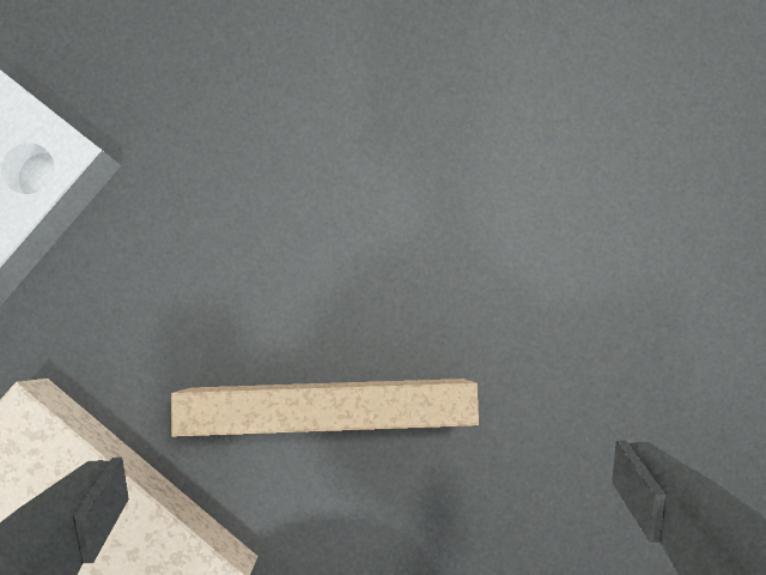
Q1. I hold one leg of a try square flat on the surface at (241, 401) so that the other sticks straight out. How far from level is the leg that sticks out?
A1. about 90 degrees

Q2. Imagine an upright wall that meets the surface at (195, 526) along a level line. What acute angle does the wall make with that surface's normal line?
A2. about 89 degrees

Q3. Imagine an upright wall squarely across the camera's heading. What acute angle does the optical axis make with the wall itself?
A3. about 6 degrees

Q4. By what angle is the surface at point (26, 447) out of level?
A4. about 0 degrees

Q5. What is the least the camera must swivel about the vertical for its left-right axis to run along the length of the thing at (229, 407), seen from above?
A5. about 2 degrees

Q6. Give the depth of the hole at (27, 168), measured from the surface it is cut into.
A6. about 1cm

